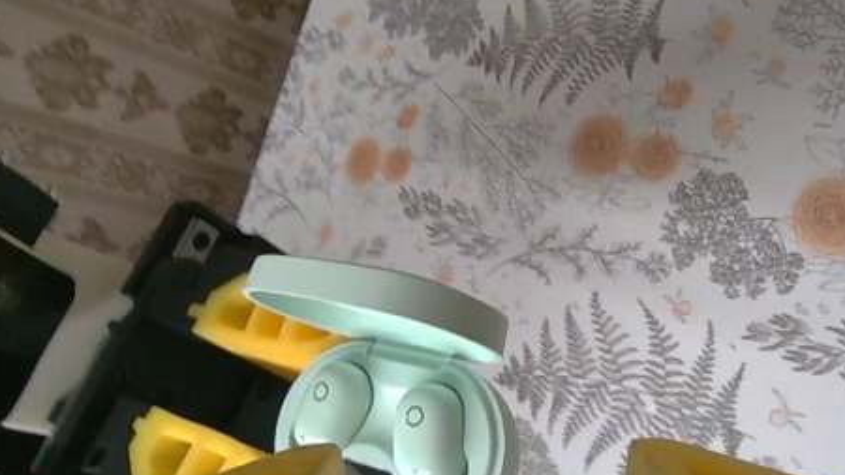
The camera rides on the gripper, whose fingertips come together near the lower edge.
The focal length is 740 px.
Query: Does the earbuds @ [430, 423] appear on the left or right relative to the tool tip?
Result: left
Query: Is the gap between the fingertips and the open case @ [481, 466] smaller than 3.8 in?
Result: yes
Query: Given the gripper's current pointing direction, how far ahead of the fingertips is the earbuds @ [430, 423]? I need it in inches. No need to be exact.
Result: approx. 2 in
